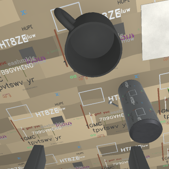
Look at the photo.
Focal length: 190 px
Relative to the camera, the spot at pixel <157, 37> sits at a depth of 13.6 inches.
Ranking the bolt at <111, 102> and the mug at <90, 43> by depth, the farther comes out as the bolt.
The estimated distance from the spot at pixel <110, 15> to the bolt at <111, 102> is 7.2 inches.
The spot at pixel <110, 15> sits 13.0 inches from the camera.
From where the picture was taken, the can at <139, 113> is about 11.7 inches away.
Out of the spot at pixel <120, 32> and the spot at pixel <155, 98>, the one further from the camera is the spot at pixel <155, 98>.
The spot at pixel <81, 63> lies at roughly 13.1 inches from the camera.
